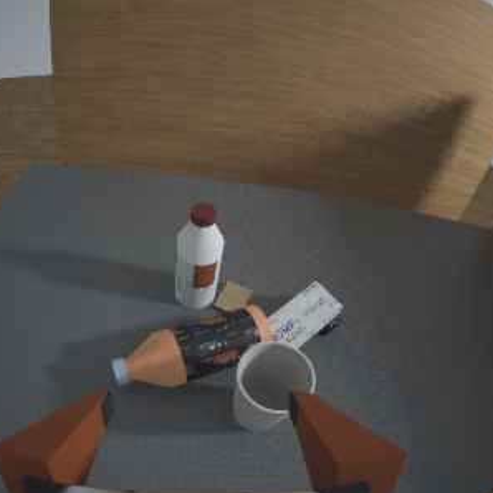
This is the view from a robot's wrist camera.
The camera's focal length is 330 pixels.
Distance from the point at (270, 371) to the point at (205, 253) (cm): 15.6
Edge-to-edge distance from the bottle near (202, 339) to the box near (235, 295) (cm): 1.6
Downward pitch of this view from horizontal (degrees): 42
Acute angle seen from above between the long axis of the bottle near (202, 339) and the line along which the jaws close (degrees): 23
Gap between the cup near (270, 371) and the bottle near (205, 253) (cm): 12.6
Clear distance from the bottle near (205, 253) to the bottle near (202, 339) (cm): 4.4
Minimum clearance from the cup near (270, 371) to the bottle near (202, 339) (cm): 2.2
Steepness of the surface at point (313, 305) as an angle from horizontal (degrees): 19
